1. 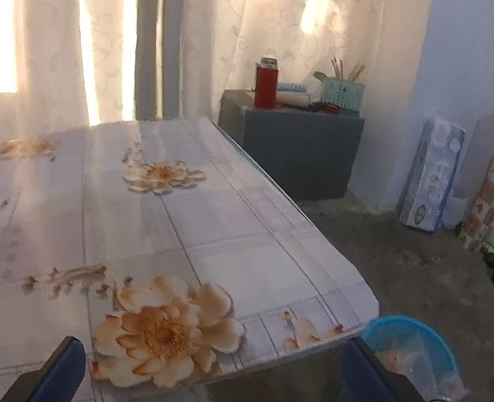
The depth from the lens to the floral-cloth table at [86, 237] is 30.2 centimeters.
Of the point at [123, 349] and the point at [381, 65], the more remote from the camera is the point at [381, 65].
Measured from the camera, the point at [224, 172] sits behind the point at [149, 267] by 18.8 centimeters.
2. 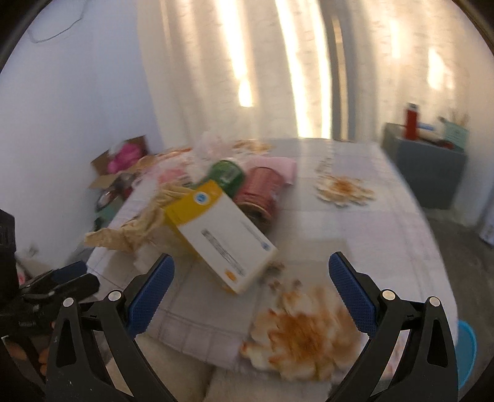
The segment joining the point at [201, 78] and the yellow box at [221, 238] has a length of 124.8 centimeters.
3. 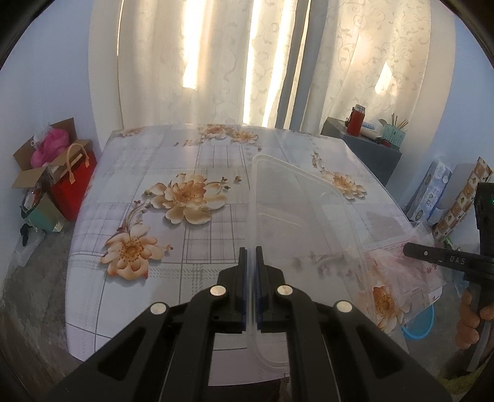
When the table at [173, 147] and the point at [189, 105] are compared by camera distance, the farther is the point at [189, 105].
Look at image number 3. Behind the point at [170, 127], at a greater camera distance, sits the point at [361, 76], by 36.0 centimeters.
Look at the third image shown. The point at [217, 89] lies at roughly 89.9 centimeters from the camera.
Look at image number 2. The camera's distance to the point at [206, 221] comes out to 18.5 centimeters.
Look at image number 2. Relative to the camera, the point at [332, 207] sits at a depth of 28.0 centimeters.
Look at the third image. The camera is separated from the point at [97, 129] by 73.2 centimeters.
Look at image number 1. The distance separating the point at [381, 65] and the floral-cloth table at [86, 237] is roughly 141.3 centimeters.
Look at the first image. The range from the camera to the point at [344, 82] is 120.8 centimeters.
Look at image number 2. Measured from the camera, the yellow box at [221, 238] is 18.1 centimeters away.
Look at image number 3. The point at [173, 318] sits 6.5 centimeters from the camera.
